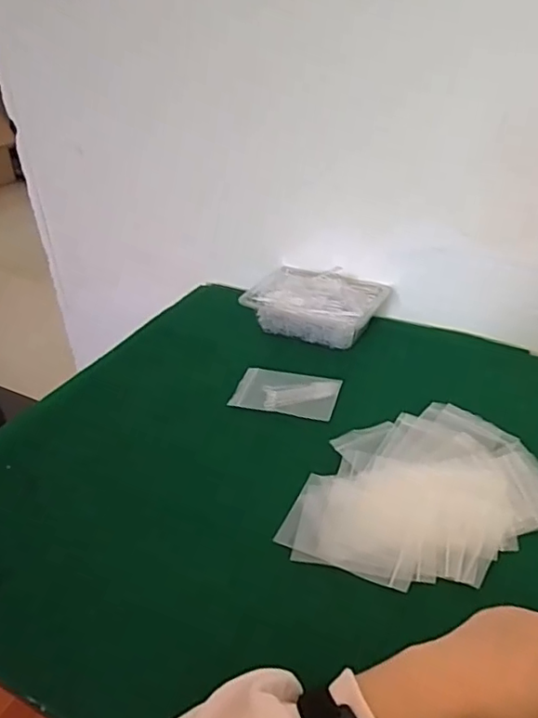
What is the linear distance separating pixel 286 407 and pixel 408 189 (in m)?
0.340

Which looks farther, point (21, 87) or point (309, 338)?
point (21, 87)

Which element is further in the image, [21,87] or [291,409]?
[21,87]

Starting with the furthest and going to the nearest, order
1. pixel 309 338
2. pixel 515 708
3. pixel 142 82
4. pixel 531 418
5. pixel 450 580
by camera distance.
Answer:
pixel 142 82 > pixel 309 338 > pixel 531 418 > pixel 450 580 > pixel 515 708

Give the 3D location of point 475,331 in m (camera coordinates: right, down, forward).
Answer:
(0.272, -0.037, 0.778)

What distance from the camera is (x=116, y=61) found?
845 mm

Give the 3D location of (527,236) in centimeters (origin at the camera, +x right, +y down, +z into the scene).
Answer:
(31.1, -14.7, 71.0)

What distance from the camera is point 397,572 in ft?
1.586

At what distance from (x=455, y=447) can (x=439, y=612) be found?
0.589 feet

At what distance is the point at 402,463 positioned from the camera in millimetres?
580

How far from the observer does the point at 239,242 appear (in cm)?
96.3

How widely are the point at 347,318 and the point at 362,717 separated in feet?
1.592

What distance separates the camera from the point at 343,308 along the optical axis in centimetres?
75.6

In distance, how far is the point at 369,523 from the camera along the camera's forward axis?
0.521 meters

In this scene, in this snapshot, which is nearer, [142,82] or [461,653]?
[461,653]

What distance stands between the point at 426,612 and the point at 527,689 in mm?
111

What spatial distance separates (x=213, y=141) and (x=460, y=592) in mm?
700

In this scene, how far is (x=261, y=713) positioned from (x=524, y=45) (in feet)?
2.212

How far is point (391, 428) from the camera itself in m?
0.629

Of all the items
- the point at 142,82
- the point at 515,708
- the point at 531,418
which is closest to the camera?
the point at 515,708

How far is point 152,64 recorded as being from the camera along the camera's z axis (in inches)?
32.86

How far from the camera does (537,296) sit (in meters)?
0.726

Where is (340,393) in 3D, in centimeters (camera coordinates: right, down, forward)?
(8.3, 4.0, 68.5)
